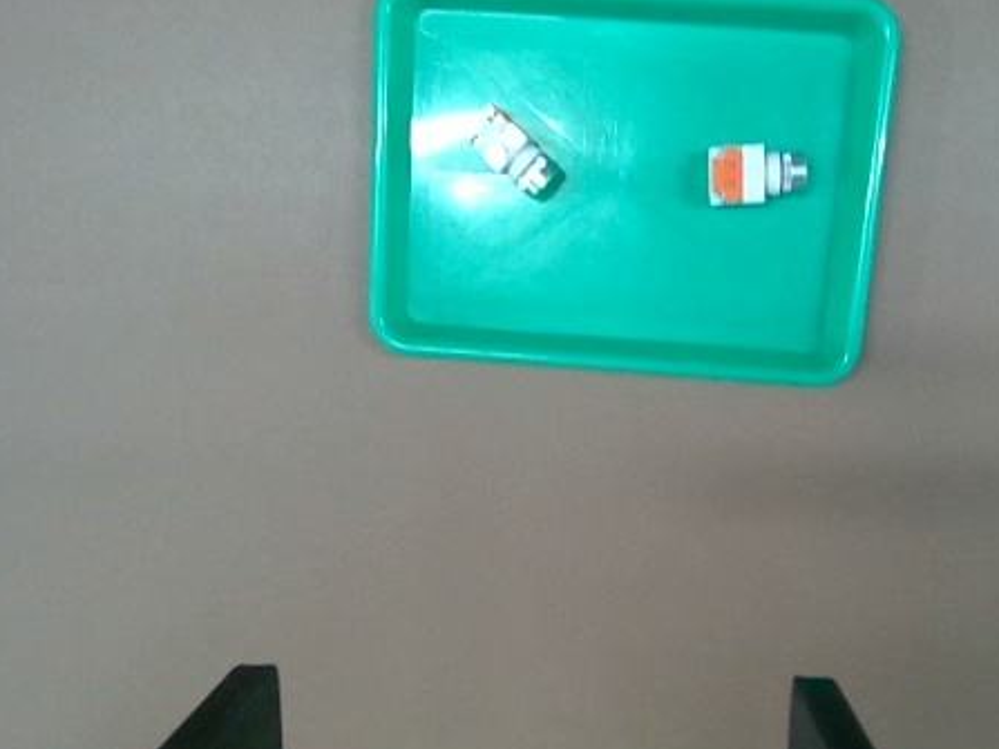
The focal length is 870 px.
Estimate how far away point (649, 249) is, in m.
0.605
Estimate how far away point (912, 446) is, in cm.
62.4
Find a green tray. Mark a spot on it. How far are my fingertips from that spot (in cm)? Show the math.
Where the fingertips would meet: at (536, 726), depth ≈ 16.4 cm
Green tray: at (615, 276), depth ≈ 61.0 cm
Ahead = object depth − fingertip depth = 61.0 − 16.4 = 44.6 cm
Right of the fingertips ≈ 2.8 cm
Down from the fingertips ≈ -14.8 cm
Distance = √(ahead² + right² + down²) = √(44.6² + 2.8² + (-14.8)²) = 47.1 cm
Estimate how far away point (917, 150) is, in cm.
58.3
